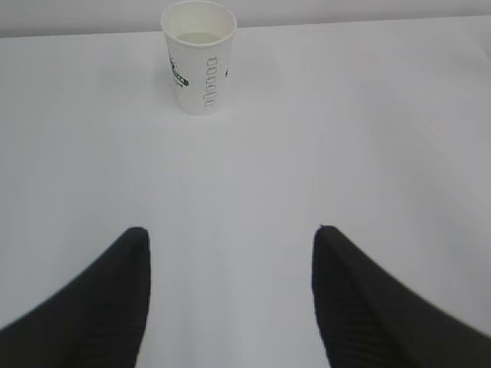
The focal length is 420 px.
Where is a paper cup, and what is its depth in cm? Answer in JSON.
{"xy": [199, 28], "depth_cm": 51.2}
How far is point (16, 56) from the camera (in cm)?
60.6
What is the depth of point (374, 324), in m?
0.077
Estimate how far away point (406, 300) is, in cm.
7.9
